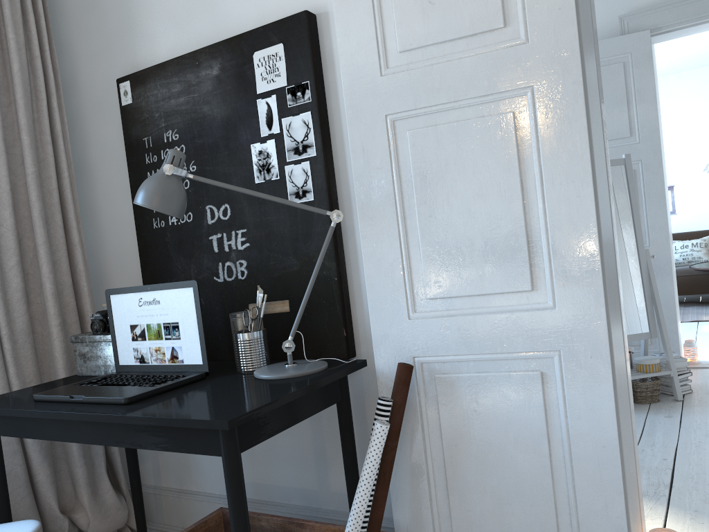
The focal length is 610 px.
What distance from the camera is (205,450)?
1509mm

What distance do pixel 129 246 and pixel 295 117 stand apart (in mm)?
1036

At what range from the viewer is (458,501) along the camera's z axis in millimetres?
1817

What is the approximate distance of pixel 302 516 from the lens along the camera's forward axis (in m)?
2.28

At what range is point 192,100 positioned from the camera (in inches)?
90.5

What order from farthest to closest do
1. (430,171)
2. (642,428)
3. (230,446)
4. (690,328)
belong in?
(690,328)
(642,428)
(430,171)
(230,446)

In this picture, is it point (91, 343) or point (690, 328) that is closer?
point (91, 343)

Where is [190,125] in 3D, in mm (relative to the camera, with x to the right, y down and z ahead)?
(-617, -571, 2315)

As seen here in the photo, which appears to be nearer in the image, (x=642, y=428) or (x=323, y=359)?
(x=323, y=359)

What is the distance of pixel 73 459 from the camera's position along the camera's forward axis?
7.97 feet

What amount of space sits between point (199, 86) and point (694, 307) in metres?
6.46

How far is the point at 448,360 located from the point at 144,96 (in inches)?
62.6

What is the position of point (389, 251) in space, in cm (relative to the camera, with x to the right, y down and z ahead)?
(10, -8, 183)

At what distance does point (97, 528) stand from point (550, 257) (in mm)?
2051

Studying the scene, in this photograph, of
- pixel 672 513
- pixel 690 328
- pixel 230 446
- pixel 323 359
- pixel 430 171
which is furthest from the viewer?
pixel 690 328

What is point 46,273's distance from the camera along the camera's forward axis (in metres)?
2.42

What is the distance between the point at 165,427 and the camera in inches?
61.9

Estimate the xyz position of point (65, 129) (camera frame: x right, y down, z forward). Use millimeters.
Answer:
(-1224, -627, 2600)

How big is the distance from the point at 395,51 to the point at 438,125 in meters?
0.26

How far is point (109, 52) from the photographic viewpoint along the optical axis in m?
2.58

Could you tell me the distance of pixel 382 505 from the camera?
69.1 inches

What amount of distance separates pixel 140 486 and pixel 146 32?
5.97 ft
